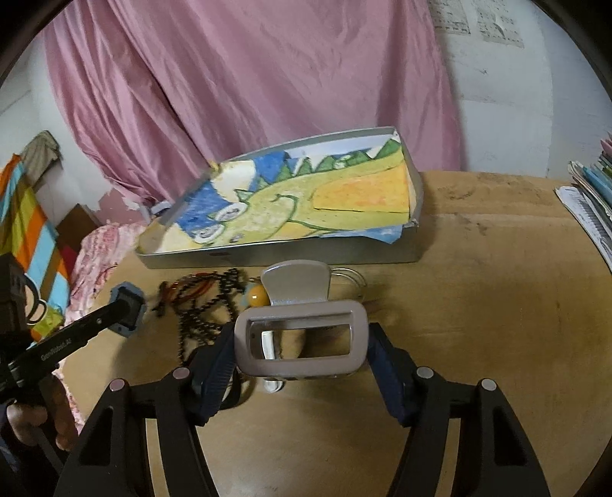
From the camera, how far is the crayon drawing located at (306,206)?
a: 5.1 in b: 10.1 in
=> b: 10.1 in
how far away is the spot at (305,361) from the camera in this shot
a: 3.7 in b: 5.7 in
=> a: 3.7 in
I need to know which of the spot at (342,112) and the spot at (339,202) is farther from the camera.
a: the spot at (339,202) b: the spot at (342,112)
=> b: the spot at (342,112)
Find the real distance, not the image one, between the spot at (255,375) and the crayon drawing located at (306,206).
a: 14.0 in b: 7.9 in c: 43.3 in d: 24.6 in
=> b: 7.9 in
